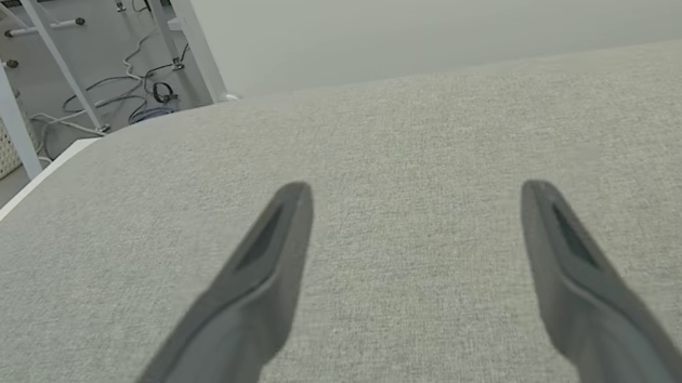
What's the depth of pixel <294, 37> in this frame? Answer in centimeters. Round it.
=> 72 cm.
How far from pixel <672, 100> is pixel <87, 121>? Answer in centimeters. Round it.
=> 156 cm.
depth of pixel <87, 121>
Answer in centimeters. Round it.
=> 156 cm.
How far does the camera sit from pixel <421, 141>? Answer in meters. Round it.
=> 0.34 m.
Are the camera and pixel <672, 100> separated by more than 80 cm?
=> No.
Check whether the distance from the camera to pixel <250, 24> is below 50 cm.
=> No.
